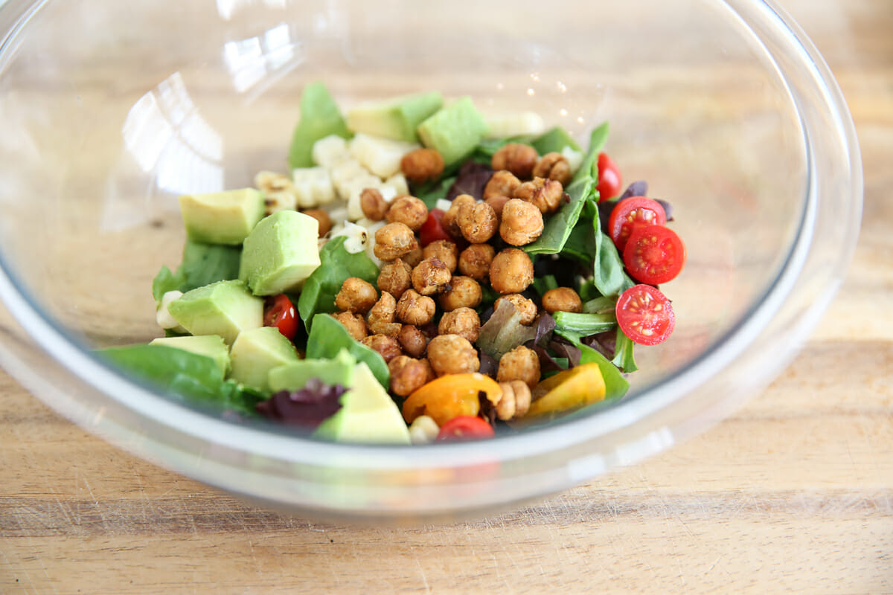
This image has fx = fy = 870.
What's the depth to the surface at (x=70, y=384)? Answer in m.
Roughly 0.229 m.

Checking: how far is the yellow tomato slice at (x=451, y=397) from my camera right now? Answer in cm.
Roughly 25.6 cm.

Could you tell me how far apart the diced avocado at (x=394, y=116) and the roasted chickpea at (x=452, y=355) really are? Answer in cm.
Roughly 12.1 cm.

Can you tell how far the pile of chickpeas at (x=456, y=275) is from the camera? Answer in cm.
Roughly 30.8 cm.

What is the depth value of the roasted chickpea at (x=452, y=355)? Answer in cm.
Roughly 26.5 cm.

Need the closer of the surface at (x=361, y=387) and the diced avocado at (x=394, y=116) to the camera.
The surface at (x=361, y=387).

